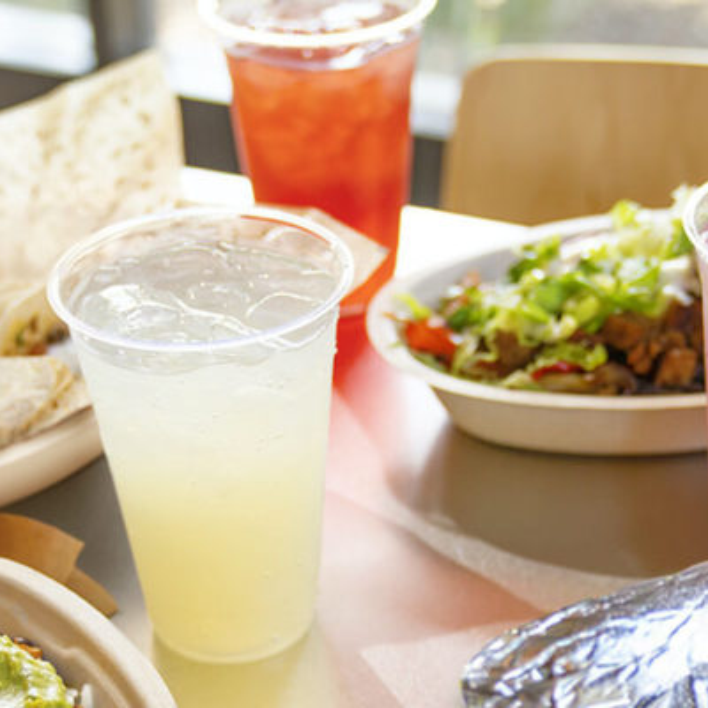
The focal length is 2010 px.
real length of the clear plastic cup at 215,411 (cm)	14.0
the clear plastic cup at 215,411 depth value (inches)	23.7
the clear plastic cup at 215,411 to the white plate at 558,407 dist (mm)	163
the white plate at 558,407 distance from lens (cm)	72.5
